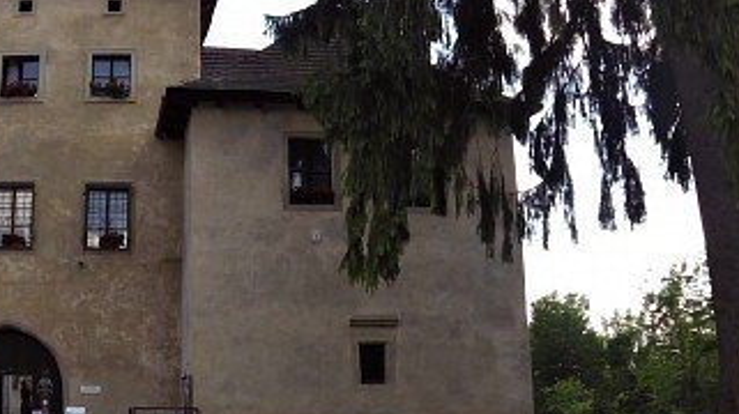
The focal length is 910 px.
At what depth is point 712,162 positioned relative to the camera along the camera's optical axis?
453 inches

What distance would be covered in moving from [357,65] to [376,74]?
11.9 inches

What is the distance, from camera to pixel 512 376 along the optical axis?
17.8m

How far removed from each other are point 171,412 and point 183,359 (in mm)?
1844

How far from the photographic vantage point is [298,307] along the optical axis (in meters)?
16.7

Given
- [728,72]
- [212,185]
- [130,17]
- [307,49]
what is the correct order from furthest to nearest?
[130,17] → [212,185] → [307,49] → [728,72]

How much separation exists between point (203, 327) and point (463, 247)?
17.4 feet

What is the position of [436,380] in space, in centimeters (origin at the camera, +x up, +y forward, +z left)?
(-323, 1713, -120)

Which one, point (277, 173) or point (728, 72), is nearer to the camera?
point (728, 72)

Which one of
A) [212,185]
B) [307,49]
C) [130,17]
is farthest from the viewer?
[130,17]

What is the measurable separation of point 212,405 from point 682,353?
38.6 m

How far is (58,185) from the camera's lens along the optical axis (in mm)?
19120

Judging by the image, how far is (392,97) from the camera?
10.2 m

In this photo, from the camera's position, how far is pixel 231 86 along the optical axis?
57.6 feet

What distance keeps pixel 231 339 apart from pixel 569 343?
49.2m

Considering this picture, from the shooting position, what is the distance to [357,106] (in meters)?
10.2

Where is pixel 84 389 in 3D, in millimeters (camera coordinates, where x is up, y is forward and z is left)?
(-3786, 18088, 5890)

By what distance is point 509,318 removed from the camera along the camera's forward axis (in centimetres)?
1798

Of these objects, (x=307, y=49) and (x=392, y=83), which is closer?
(x=392, y=83)

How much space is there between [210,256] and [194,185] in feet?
4.66

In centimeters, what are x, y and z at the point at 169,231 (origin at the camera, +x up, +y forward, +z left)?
(-52, 1932, 435)

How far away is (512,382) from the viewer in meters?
17.8

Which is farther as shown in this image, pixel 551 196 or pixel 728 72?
pixel 551 196
